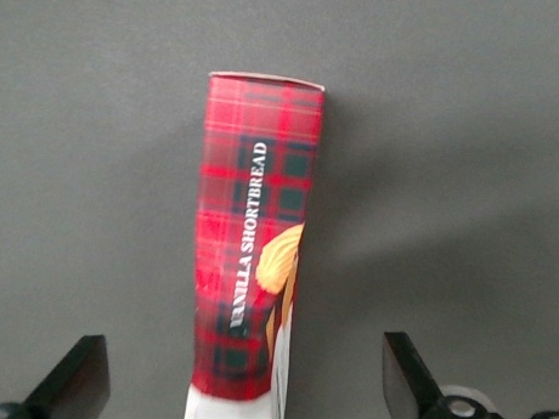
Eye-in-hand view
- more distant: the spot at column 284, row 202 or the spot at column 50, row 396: the spot at column 284, row 202
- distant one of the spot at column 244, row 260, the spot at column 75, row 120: the spot at column 75, row 120
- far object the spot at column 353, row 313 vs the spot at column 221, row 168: the spot at column 353, row 313
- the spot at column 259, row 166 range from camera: 16 centimetres
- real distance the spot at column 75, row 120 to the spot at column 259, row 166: 15 centimetres
